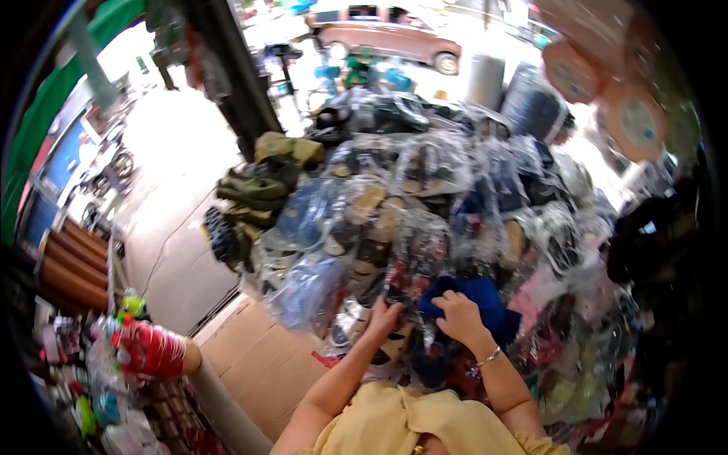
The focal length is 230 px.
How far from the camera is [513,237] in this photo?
1.739ft

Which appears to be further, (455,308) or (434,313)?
(434,313)

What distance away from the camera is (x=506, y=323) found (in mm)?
430

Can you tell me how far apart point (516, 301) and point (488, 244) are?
0.17 metres

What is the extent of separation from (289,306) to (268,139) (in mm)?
646

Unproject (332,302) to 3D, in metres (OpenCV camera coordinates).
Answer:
(-0.065, 0.191, 0.591)

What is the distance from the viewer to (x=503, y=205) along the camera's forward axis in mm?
554

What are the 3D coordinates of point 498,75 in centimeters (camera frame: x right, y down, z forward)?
(99.7, -108.9, 114.3)

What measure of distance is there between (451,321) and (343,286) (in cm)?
29.4

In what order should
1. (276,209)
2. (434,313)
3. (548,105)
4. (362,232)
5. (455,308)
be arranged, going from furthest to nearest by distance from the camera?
(548,105) > (276,209) > (362,232) > (434,313) > (455,308)

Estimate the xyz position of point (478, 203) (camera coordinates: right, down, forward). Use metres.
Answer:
(0.324, -0.070, 0.562)

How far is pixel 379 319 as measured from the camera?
0.47 m

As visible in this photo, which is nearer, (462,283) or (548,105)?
(462,283)

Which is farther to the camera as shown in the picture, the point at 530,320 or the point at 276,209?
the point at 276,209

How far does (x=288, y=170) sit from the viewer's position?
2.455 feet

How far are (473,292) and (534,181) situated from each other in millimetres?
479

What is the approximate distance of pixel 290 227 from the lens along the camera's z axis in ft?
2.21

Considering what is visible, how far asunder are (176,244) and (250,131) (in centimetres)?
163.0

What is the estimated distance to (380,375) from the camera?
19.69 inches

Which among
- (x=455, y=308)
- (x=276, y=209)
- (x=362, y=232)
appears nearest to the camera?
(x=455, y=308)

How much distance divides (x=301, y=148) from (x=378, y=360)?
0.72 meters

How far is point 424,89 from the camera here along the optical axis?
1.80m

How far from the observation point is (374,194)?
63.0 cm
